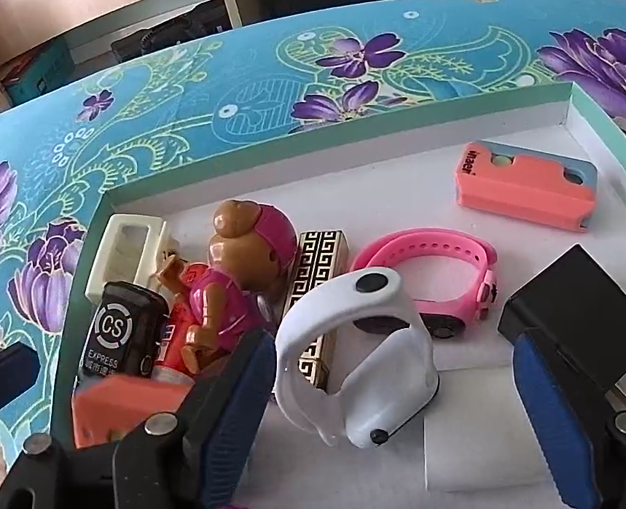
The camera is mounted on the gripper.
Question: Give me the depth of the point at 299,212. (Unit: centimetres) A rough figure will do. Format: JSON
Answer: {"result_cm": 24}

Question: Which one is more distant from the lens: the point at 148,211 or the point at 527,6? Format: JSON
Answer: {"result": "point at 527,6"}

Question: Depth estimate for the point at 60,42, please. (Unit: centimetres) A rough figure will do. Format: JSON
Answer: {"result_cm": 148}

Question: Estimate the camera's range to the point at 182,143. (Unit: centimetres) A rough figure will do. Format: JSON
Answer: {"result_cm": 31}

